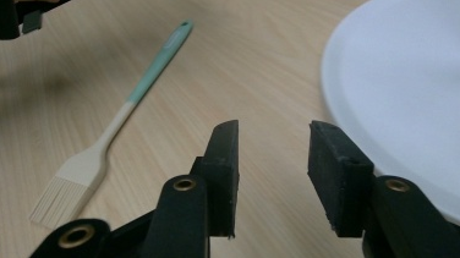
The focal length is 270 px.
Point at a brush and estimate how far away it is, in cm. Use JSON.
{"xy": [71, 188], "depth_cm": 17.0}
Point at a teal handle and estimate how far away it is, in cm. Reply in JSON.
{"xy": [176, 38], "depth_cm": 24.2}
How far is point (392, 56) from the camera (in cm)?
18.0
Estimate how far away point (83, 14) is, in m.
0.31
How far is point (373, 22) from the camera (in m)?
0.20
